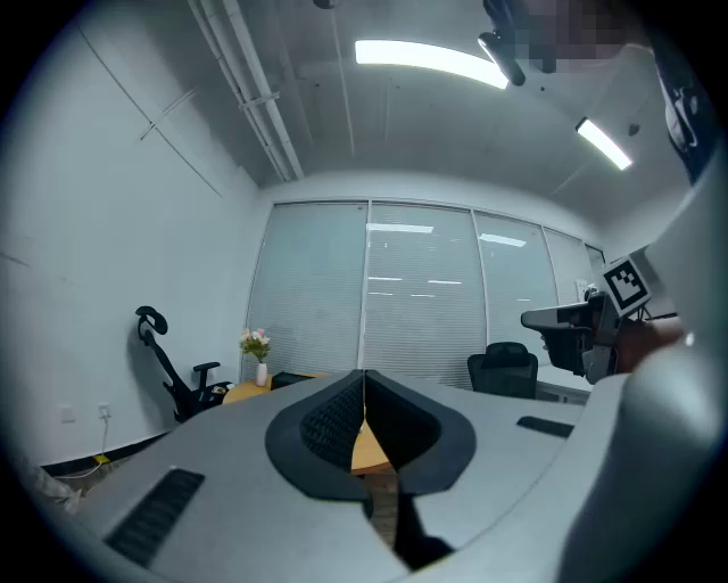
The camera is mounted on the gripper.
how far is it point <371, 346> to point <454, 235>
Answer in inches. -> About 52.7 inches.
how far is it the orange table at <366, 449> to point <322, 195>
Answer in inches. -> About 82.4 inches.
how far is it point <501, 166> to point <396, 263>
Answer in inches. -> About 91.6 inches.
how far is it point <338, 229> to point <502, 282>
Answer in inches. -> About 67.3 inches.
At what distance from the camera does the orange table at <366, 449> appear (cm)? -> About 44.8 centimetres.
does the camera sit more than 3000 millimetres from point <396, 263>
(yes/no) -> No.
